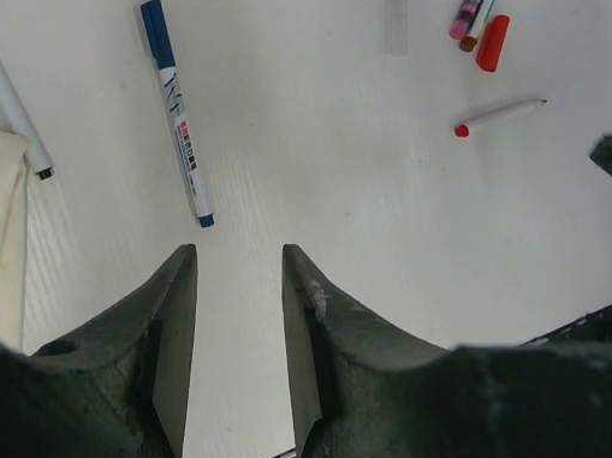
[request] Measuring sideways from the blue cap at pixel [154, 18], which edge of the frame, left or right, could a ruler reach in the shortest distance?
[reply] Left.
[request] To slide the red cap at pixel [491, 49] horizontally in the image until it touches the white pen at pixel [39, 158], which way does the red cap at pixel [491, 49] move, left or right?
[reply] Left.
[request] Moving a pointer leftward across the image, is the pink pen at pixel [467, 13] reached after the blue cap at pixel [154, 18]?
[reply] No.
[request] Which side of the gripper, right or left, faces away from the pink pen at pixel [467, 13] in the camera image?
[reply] Left.
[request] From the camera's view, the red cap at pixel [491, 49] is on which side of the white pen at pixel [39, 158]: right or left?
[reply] Right.
